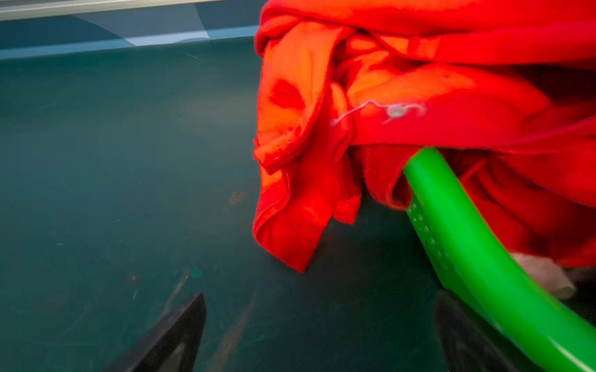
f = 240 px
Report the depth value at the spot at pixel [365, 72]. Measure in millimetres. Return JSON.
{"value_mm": 104}
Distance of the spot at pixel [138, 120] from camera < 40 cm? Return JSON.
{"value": true}
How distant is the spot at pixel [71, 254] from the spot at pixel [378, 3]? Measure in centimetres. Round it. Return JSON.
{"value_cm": 26}
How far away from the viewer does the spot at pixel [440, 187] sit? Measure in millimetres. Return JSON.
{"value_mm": 81}
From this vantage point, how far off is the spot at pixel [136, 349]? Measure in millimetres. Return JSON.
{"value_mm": 71}
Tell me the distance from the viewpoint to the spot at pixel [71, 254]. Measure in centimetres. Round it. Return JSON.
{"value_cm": 19}
